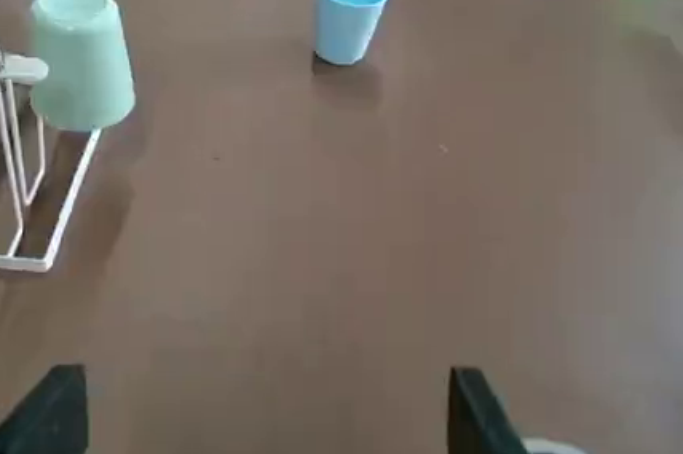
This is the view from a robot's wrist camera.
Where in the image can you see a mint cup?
[83, 56]

